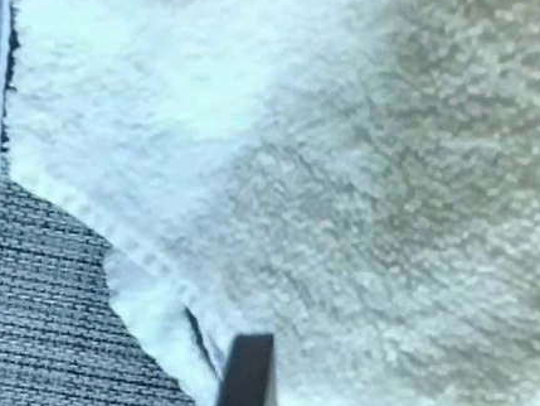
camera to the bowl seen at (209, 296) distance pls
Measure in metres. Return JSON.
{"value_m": null}
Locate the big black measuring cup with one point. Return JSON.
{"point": null}
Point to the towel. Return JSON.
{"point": [407, 107]}
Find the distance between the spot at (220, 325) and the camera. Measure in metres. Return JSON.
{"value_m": 0.223}
